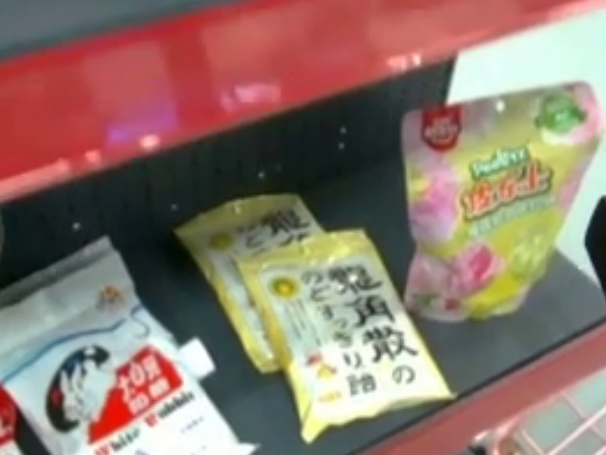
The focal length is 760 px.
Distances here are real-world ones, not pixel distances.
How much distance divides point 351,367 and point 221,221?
20.6 centimetres

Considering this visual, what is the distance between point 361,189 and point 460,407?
262 mm

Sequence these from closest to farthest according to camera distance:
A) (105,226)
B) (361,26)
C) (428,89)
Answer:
(361,26)
(105,226)
(428,89)

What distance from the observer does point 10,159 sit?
0.743 ft

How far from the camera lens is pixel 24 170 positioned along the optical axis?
229 millimetres

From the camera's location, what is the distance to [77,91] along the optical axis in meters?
0.23

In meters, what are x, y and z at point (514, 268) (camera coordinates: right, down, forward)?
(0.181, 0.037, 0.674)

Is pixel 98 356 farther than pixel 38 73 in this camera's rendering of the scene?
Yes

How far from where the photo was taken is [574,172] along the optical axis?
646 mm

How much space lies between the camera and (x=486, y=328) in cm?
69.0

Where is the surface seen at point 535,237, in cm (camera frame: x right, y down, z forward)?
(19.7, 1.0, 67.0)

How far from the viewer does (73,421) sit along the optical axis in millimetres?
543

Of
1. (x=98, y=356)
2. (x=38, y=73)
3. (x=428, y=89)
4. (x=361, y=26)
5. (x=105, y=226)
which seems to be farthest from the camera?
(x=428, y=89)

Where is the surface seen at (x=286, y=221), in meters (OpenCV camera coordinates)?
(-0.017, -0.004, 0.743)

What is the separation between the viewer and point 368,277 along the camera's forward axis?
69.3 centimetres

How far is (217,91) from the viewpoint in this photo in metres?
0.26

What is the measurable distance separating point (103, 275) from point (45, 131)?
1.361 feet

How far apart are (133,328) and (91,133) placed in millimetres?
386

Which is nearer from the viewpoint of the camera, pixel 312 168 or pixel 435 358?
pixel 435 358

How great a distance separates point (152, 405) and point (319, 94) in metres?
0.36

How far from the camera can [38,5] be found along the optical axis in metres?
0.24

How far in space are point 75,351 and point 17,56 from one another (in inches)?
15.54

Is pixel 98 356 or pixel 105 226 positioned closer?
pixel 98 356
